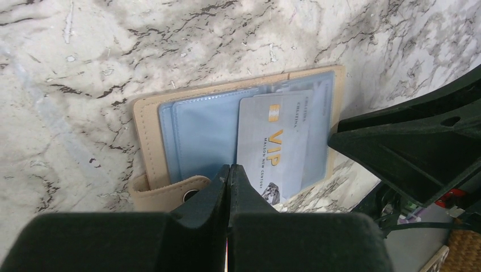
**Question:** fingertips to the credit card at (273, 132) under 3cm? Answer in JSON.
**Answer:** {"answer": false}

